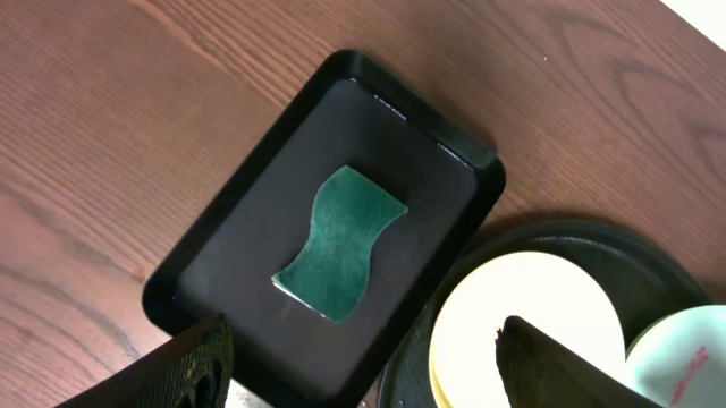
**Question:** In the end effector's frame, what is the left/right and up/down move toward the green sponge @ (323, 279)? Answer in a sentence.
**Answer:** Go 3.3 cm to the left and 11.3 cm down.

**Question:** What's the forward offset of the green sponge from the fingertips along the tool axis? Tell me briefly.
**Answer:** Around 17.0 cm to go.

